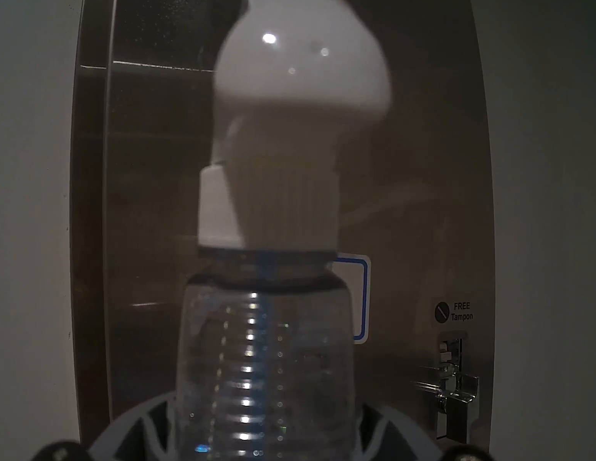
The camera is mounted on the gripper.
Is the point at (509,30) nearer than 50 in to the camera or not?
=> yes
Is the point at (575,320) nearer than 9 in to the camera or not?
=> no
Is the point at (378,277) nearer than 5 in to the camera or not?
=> no
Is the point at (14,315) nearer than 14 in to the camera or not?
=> yes
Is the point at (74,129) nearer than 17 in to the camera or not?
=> yes
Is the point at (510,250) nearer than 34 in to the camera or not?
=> yes
